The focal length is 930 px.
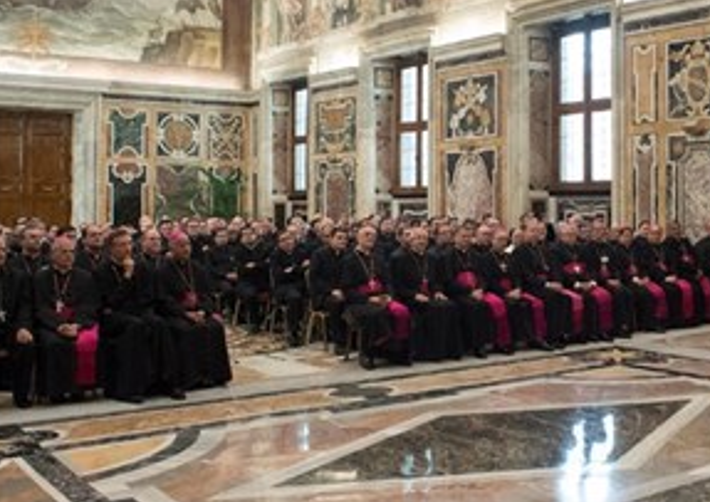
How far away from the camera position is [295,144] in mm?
20348

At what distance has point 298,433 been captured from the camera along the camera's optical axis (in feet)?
20.6

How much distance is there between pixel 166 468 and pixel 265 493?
2.75 feet

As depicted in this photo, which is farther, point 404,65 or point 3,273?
point 404,65

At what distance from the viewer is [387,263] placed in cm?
938

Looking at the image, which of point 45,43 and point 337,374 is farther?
point 45,43

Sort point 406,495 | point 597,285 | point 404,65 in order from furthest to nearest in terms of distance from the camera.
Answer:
1. point 404,65
2. point 597,285
3. point 406,495

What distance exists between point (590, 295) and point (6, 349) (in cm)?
569

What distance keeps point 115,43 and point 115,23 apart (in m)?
0.40

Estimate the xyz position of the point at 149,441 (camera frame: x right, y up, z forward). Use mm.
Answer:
(-1265, -1198, 6268)

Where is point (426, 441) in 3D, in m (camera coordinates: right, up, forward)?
(0.47, -1.20, 5.95)

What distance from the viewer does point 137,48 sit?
772 inches

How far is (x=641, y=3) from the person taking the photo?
1177 centimetres

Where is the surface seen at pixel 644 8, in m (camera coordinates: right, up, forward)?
(3.83, 3.22, 11.75)

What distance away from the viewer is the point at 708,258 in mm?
10837

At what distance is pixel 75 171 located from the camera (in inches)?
753

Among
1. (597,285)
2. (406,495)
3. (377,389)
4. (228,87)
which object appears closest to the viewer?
(406,495)

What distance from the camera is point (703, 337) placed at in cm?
996

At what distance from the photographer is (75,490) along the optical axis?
525 cm

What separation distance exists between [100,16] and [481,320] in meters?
12.8

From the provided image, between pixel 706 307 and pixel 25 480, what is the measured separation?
811 cm

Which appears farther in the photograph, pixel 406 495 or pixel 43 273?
pixel 43 273

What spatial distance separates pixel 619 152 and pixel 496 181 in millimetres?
2478
